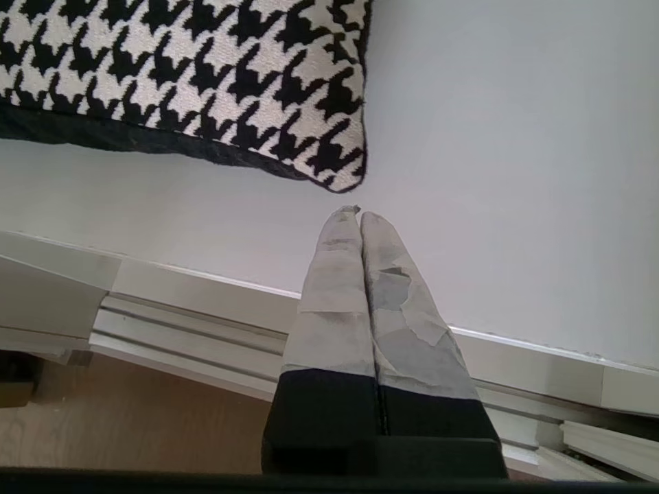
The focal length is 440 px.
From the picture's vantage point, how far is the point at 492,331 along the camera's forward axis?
19.5 centimetres

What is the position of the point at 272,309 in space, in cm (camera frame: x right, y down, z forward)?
(-8.7, 9.4, 66.4)

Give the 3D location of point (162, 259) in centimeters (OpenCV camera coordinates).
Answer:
(-9.0, 0.7, 23.4)

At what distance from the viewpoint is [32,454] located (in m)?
0.790

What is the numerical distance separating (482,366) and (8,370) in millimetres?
817

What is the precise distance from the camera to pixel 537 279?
199mm

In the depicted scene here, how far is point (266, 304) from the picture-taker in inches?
26.32

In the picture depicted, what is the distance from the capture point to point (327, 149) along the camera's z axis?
7.73 inches

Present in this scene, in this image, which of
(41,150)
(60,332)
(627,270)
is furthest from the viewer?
(60,332)

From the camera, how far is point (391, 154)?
0.228 metres

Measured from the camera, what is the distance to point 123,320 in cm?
68.9

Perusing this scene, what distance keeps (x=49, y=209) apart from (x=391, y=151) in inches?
7.90

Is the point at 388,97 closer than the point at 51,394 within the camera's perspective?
Yes

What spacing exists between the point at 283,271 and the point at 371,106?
0.100 metres

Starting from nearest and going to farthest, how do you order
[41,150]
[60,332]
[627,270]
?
1. [627,270]
2. [41,150]
3. [60,332]

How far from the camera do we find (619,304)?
19.1 cm

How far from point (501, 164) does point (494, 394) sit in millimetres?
463

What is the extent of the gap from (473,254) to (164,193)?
166mm

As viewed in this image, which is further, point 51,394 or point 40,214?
point 51,394

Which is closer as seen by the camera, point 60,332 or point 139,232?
point 139,232

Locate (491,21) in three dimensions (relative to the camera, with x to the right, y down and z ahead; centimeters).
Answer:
(8.8, -12.4, 24.4)

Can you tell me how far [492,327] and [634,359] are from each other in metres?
0.057

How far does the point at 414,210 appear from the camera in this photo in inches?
8.53
